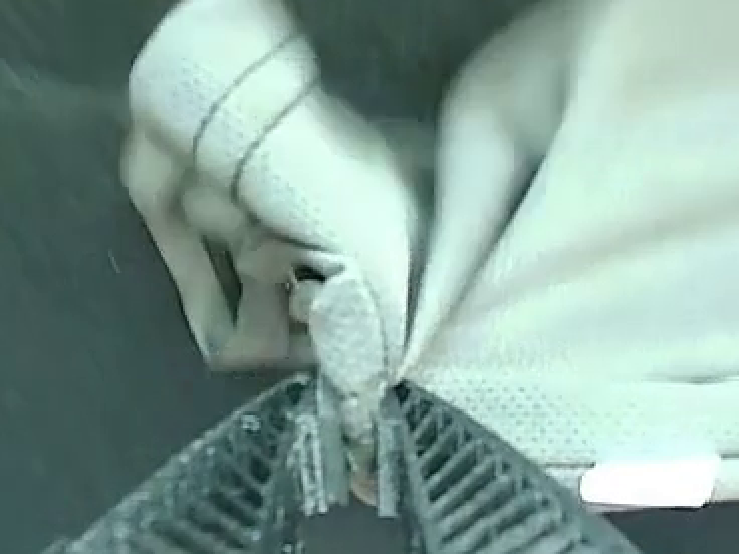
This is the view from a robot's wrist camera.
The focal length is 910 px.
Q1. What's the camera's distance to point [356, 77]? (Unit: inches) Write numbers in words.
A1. Nine inches

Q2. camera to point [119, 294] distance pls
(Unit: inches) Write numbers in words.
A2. Ten inches

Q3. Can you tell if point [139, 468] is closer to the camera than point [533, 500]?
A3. No

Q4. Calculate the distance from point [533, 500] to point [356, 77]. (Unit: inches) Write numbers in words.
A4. Six inches

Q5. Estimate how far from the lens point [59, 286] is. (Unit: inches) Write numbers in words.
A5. Ten inches

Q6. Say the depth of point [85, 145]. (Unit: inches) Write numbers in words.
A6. Ten inches

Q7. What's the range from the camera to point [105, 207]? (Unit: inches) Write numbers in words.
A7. Ten inches

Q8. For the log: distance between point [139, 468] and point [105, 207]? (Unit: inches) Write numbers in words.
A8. Three inches

